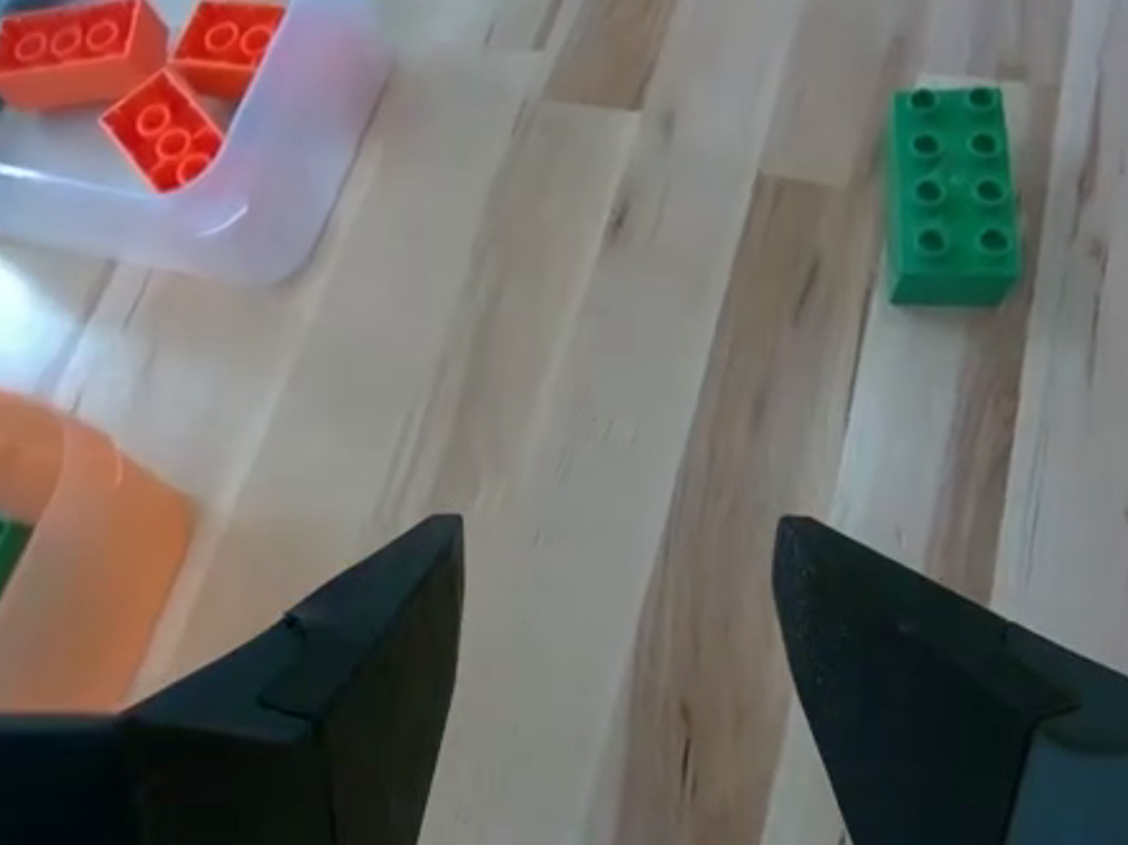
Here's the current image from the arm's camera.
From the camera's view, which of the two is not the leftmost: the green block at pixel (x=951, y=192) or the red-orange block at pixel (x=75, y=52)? the green block
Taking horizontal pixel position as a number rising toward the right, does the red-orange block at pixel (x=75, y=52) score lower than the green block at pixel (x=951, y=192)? yes
